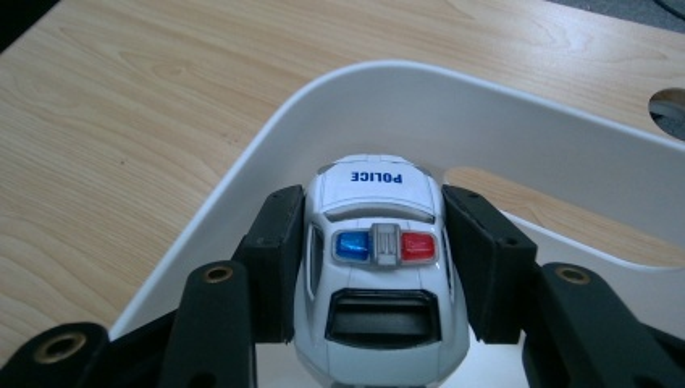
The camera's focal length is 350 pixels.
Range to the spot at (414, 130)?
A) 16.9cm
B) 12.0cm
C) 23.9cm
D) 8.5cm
B

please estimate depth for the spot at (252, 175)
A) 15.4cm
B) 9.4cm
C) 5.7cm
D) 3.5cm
B

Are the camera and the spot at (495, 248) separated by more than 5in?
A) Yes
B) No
B

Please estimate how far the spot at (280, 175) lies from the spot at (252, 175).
1.0cm

